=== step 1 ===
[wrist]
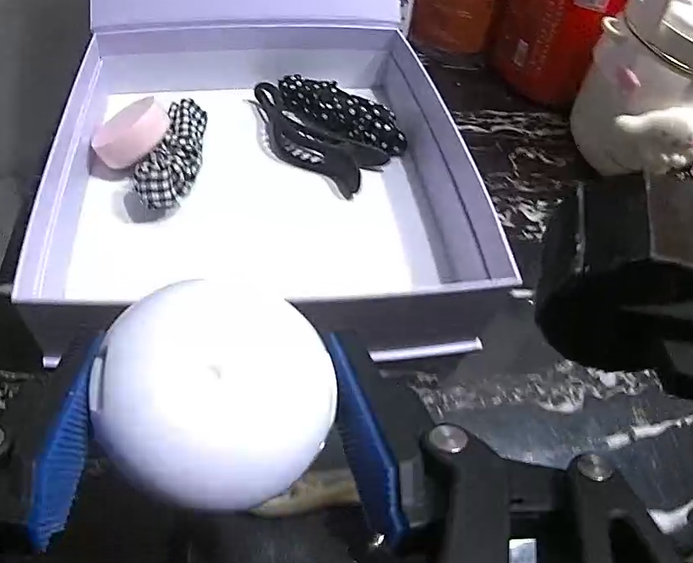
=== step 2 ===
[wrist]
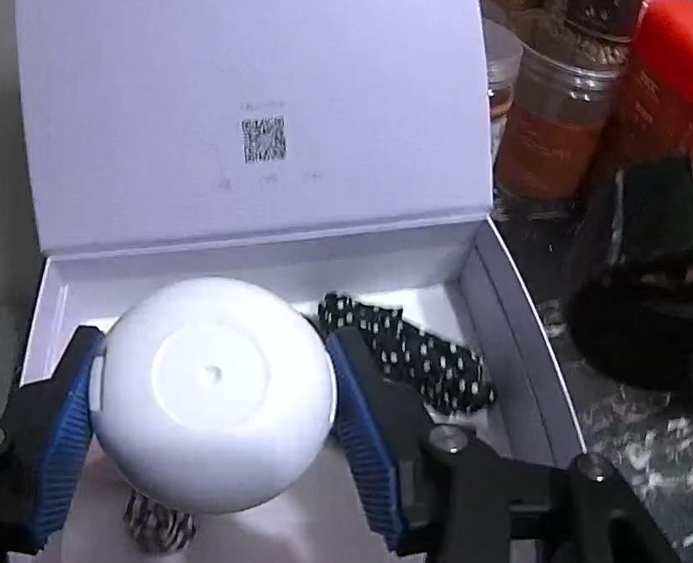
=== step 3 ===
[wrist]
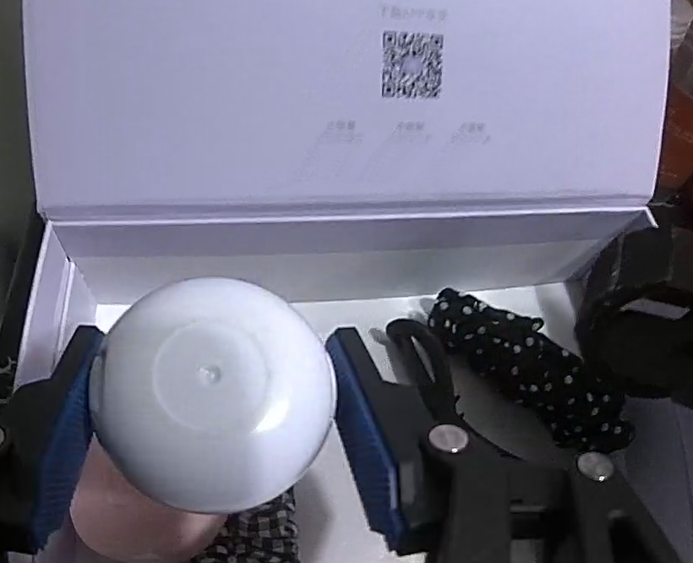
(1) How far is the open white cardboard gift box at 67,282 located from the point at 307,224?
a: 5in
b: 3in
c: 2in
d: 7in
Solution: b
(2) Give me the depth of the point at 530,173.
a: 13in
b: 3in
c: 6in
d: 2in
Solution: c
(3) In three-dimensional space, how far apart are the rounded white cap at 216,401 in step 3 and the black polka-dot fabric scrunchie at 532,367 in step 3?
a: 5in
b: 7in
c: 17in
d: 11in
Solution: a
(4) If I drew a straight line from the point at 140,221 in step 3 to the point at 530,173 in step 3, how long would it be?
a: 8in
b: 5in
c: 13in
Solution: b
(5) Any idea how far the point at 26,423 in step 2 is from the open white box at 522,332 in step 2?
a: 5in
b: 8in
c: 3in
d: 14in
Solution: b
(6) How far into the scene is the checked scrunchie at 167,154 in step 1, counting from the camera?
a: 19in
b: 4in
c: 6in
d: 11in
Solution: d
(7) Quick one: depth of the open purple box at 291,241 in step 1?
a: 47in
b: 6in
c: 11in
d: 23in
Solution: c
